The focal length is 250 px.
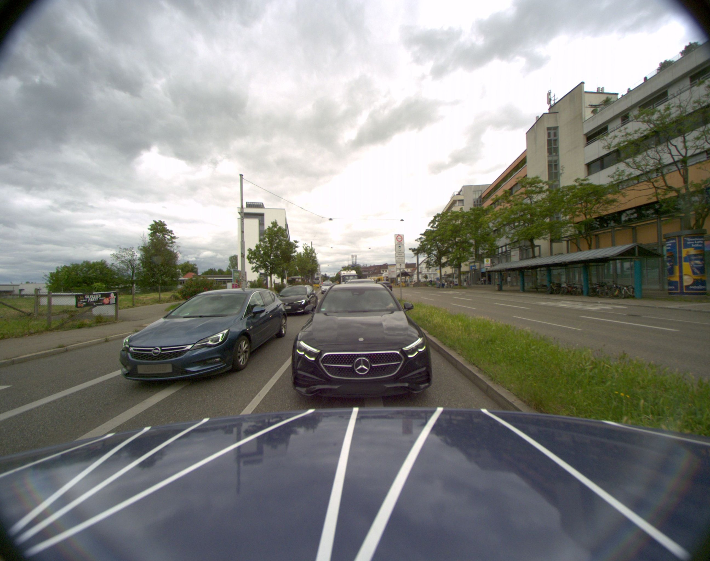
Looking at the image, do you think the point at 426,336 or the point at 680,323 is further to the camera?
the point at 680,323

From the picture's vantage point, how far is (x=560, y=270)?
89.0ft

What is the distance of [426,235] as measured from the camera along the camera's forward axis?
43.9 metres

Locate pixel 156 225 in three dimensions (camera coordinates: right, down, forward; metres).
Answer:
(-41.08, -11.79, 51.26)

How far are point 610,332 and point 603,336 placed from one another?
0.79 m

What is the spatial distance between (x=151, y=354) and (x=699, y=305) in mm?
23589

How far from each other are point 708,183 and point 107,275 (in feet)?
219

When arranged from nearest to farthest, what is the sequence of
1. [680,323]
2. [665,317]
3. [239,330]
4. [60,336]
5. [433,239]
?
1. [239,330]
2. [60,336]
3. [680,323]
4. [665,317]
5. [433,239]

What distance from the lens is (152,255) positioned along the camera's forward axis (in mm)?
45857

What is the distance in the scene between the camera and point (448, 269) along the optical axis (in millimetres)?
71809

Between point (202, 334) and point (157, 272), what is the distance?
2158 inches

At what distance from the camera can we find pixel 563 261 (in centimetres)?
2031

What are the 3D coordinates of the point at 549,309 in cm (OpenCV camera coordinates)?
(1121, 151, 1451)

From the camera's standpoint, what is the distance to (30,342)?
735 cm

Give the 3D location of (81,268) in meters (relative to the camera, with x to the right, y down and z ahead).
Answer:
(-43.90, -2.42, 39.84)

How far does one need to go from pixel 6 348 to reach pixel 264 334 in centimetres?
751

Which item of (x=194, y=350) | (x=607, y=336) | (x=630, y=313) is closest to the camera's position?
(x=194, y=350)

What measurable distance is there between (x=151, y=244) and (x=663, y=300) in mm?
65439

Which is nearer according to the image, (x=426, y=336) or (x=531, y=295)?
(x=426, y=336)

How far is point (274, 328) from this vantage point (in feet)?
20.8

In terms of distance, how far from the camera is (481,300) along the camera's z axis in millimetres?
20830

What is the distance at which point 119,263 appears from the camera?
4497 cm

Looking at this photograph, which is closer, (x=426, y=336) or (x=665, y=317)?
(x=426, y=336)
